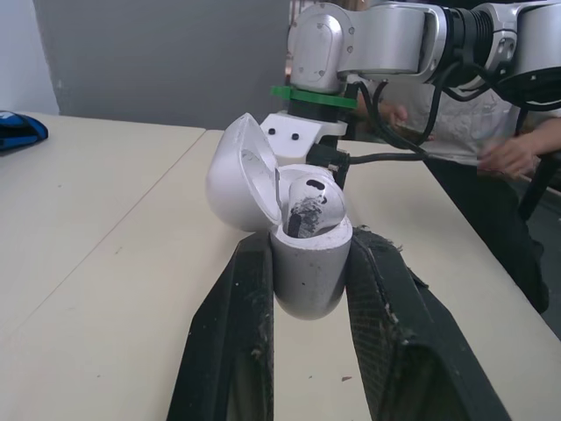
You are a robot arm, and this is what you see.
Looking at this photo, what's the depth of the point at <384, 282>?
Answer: Close to 6.8 centimeters.
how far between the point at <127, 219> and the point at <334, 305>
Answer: roughly 31.2 centimeters
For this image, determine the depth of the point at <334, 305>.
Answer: Approximately 9.1 centimeters.
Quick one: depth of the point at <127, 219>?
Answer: Estimated at 35.2 centimeters.
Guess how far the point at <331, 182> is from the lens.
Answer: Its depth is about 8.5 centimeters.
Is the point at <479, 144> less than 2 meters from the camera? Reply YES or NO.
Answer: YES.
